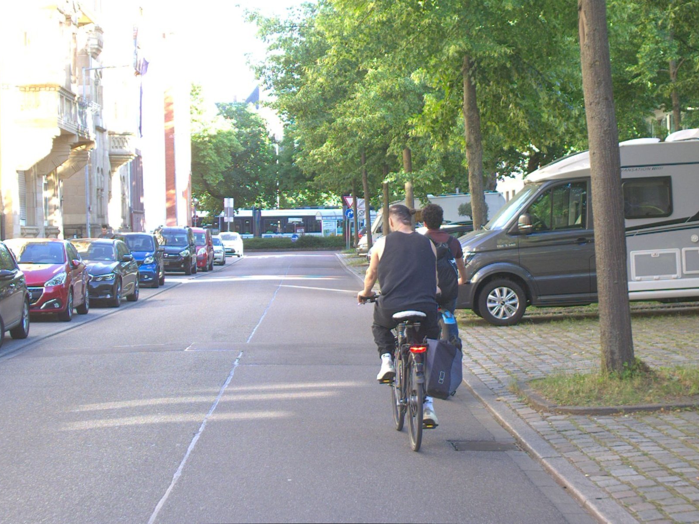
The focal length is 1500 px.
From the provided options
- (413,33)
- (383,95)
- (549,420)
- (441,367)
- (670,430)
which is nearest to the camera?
(441,367)

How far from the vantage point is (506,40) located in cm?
2363

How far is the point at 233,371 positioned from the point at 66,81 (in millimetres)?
24368

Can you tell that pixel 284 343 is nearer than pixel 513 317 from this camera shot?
Yes

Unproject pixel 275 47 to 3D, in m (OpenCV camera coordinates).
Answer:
(-1.85, -5.38, 37.71)

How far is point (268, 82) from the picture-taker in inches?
1502

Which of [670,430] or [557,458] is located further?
[670,430]

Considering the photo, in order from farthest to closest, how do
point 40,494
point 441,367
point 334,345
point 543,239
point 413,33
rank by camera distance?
point 413,33
point 543,239
point 334,345
point 441,367
point 40,494

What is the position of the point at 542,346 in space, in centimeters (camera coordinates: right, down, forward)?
(238, 103, 1844)

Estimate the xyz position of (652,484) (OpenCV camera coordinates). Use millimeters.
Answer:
(1802, 1319, 8953)

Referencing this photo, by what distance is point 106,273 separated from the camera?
31603 millimetres

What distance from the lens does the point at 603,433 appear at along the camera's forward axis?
11.2 meters

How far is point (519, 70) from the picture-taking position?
25975 mm

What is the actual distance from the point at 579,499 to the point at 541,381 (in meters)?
5.73

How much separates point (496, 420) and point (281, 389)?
2.69 m

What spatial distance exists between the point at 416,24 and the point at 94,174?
2827 centimetres

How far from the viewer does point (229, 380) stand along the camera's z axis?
49.9 ft

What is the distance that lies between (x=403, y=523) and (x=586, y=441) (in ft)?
10.2

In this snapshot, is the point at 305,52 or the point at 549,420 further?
the point at 305,52

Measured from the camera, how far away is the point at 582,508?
28.1ft

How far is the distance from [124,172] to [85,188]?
5.69 meters

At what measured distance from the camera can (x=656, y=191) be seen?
22.0 m

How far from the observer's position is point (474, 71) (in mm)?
25518
